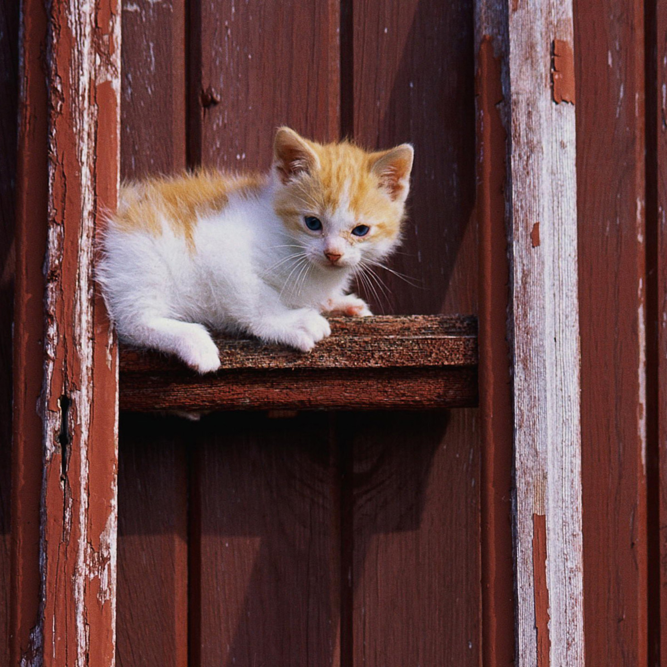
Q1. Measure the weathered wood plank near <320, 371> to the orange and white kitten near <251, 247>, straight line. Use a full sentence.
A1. The distance separating the weathered wood plank near <320, 371> and the orange and white kitten near <251, 247> is roughly 3.4 in.

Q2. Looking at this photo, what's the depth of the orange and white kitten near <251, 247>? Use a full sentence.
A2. The z-distance from the camera to the orange and white kitten near <251, 247> is 21.4 in.

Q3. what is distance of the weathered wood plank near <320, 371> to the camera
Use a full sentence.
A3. From the lens, the weathered wood plank near <320, 371> is about 20.0 in away.

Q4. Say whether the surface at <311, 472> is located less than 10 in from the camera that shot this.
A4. no

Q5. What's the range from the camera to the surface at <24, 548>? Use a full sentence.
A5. By my estimate, the surface at <24, 548> is 18.1 in from the camera.

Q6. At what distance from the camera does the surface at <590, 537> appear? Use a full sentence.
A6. The surface at <590, 537> sits 22.7 in from the camera.

